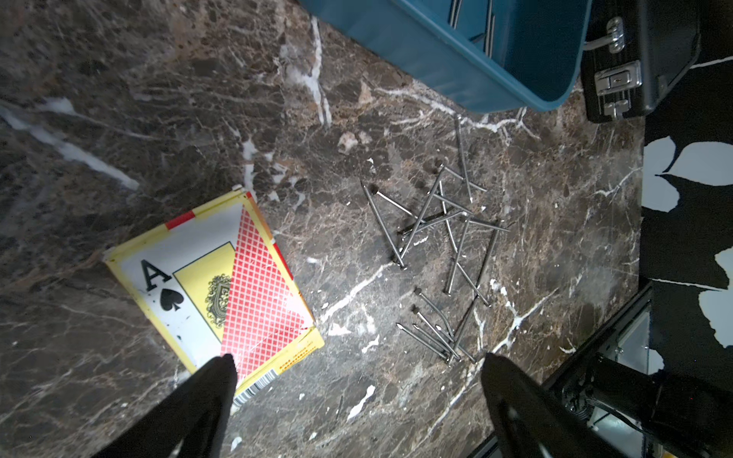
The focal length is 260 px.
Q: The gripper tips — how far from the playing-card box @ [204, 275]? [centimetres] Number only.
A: 9.1
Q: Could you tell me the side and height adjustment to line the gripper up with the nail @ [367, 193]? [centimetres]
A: 0.6 to the right, 1.9 up
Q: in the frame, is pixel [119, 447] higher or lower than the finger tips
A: lower
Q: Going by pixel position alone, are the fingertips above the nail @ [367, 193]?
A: no
